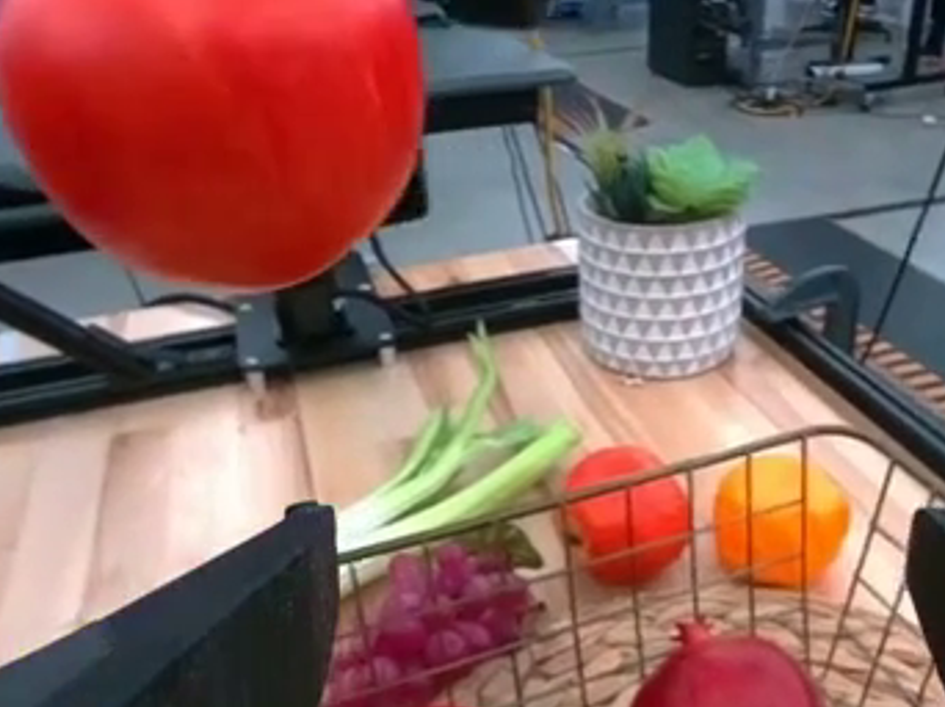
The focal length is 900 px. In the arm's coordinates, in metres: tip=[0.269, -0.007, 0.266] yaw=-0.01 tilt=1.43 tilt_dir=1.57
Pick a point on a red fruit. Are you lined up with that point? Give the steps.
Red fruit: at (730, 702)
Where the gripper would land, going straight down: below the picture
Gap right in the picture ≈ 0.043 m
Gap up in the picture ≈ 0.147 m
Picture right, in the arm's axes = (cos(yaw), sin(yaw)) = (cos(-0.01), sin(-0.01)) = (1.000, -0.010)
Picture up, in the arm's axes = (-sin(yaw), cos(yaw)) = (0.010, 1.000)
Move = gap right × picture right + gap up × picture up = 0.043 × (1.000, -0.010) + 0.147 × (0.010, 1.000) = (0.044, 0.147) m
New position = tip + move = (0.269, -0.007) + (0.044, 0.147) = (0.313, 0.140) m
Length of the move = √(0.044² + 0.147²) = 0.153 m
Lined up (within 0.02 m)? 0.153 ≥ 0.02, so no
